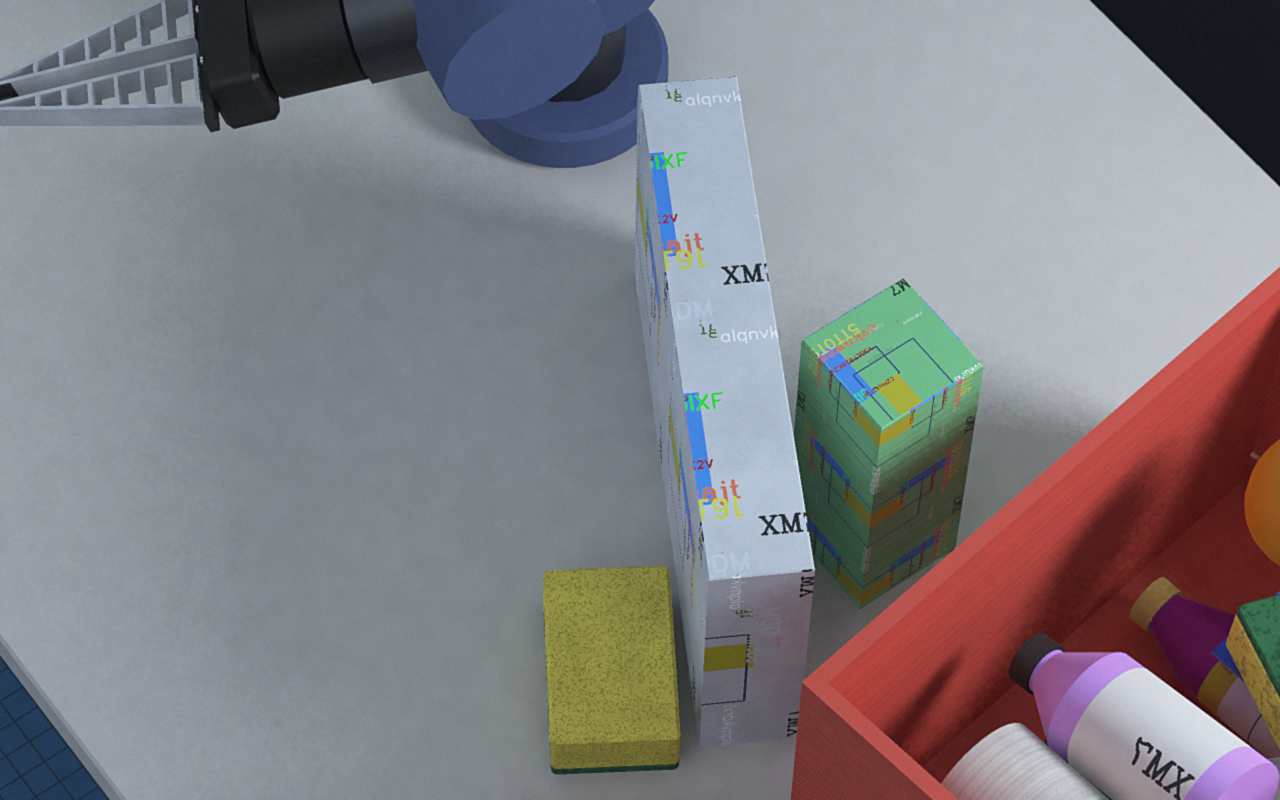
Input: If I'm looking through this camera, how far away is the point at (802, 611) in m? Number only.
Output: 2.12
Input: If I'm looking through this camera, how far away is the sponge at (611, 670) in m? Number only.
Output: 2.22
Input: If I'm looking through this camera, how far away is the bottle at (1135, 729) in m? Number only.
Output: 2.04
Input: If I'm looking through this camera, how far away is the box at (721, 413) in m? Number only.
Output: 2.13
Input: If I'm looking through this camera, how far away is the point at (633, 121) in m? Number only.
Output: 2.43
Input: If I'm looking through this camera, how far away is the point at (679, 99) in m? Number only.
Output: 2.24
